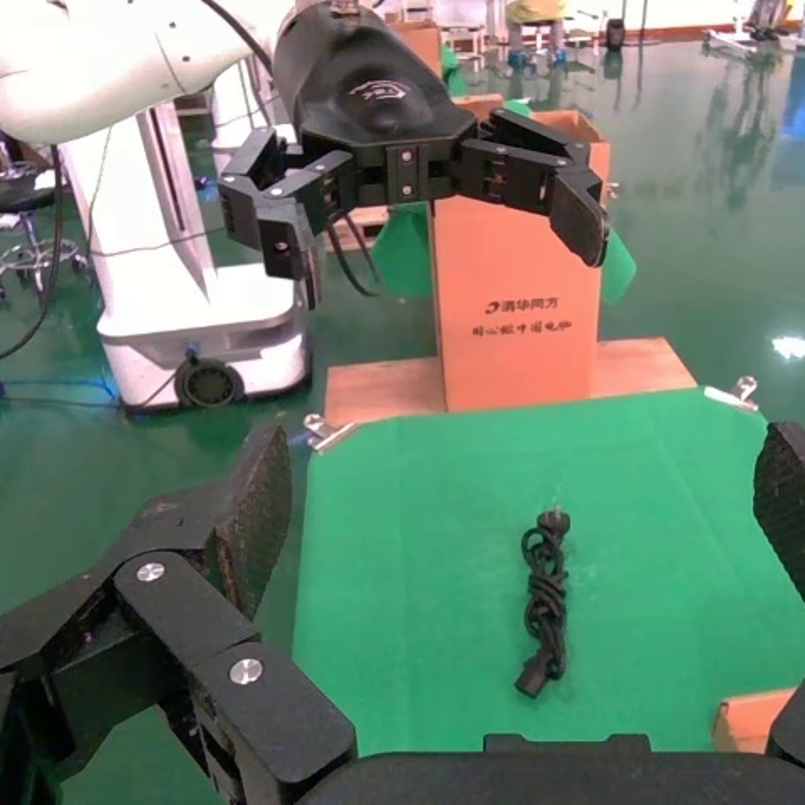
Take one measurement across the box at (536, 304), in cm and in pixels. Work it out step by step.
Actual size ≈ 35.3 cm
Endpoints: (436, 304), (599, 304)
Apparent size = 599 - 436 = 163 px
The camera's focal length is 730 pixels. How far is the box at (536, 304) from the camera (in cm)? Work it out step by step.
Distance from the camera = focal length × actual size / apparent size = 730 × 35.3 / 163 = 158.1 cm
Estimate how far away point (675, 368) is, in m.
1.92
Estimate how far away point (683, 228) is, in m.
2.63
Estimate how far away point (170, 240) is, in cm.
187.5
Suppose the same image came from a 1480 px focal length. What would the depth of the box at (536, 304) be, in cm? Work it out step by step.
Distance from the camera = focal length × actual size / apparent size = 1480 × 35.3 / 163 = 320.5 cm
